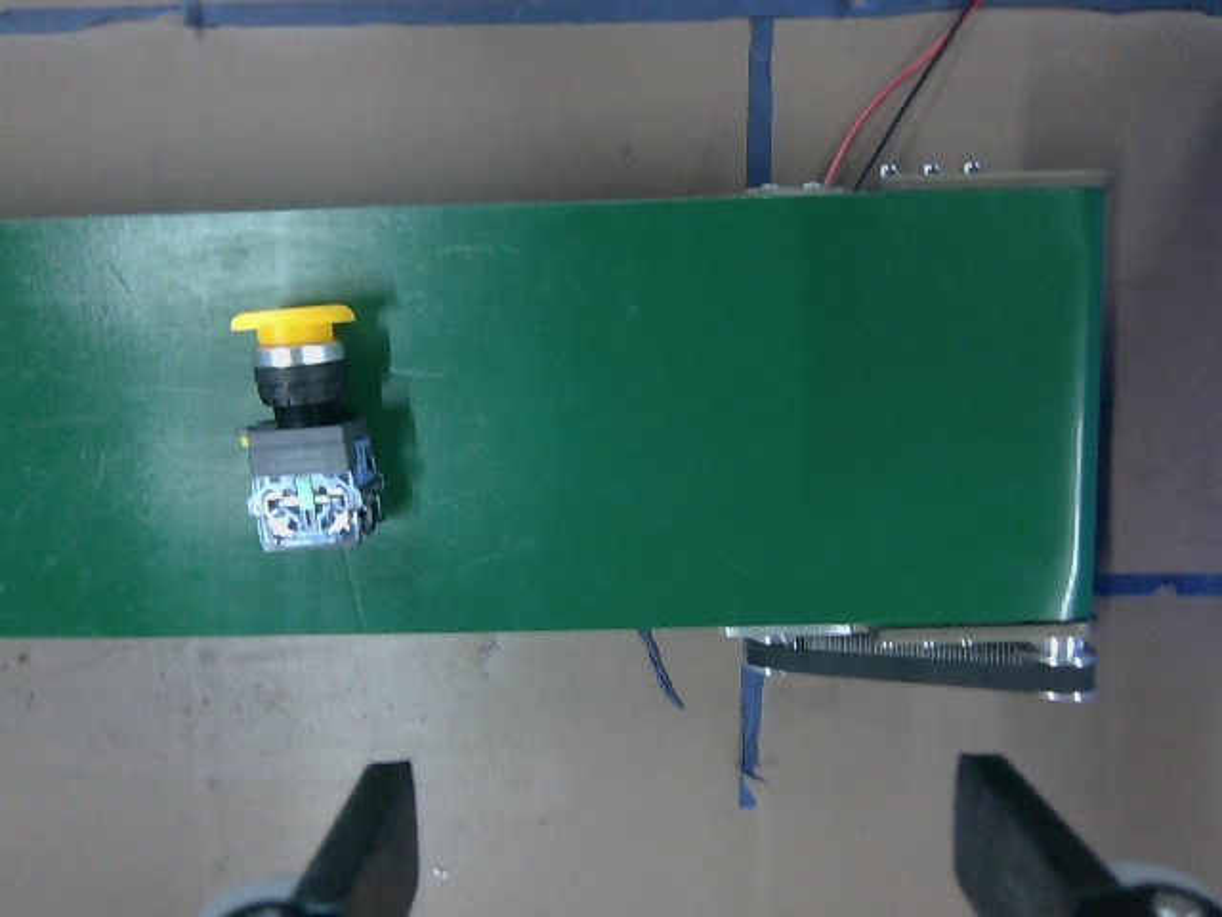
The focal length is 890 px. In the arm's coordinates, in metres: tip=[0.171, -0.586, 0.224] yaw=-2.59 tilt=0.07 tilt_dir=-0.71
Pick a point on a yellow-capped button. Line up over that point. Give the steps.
Yellow-capped button: at (298, 325)
Spot straight below the gripper: (660, 600)
Error right in the picture ≈ -0.119 m
Error up in the picture ≈ 0.099 m
Picture right, in the arm's axes = (cos(yaw), sin(yaw)) = (cos(-2.59), sin(-2.59)) = (-0.852, -0.524)
Picture up, in the arm's axes = (-sin(yaw), cos(yaw)) = (0.524, -0.852)
Move = error right × picture right + error up × picture up = -0.119 × (-0.852, -0.524) + 0.099 × (0.524, -0.852) = (0.153, -0.022) m
Goal = tip + move = (0.171, -0.586) + (0.153, -0.022) = (0.324, -0.608) m
Length of the move = √(0.153² + (-0.022)²) = 0.155 m
Lined up already (within 0.02 m)? 0.155 ≥ 0.02, so no
